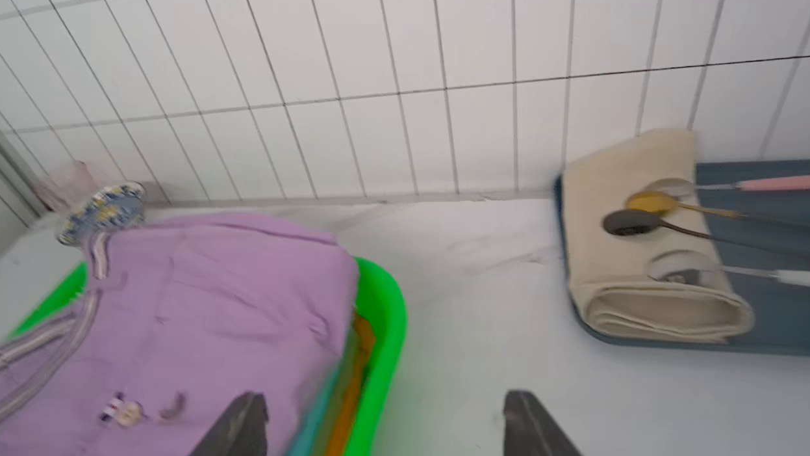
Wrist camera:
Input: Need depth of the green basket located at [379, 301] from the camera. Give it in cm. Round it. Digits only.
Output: 36
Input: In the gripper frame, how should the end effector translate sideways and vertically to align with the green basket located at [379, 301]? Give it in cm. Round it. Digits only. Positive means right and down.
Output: (-1, 17)
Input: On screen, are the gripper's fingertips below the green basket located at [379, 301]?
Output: yes
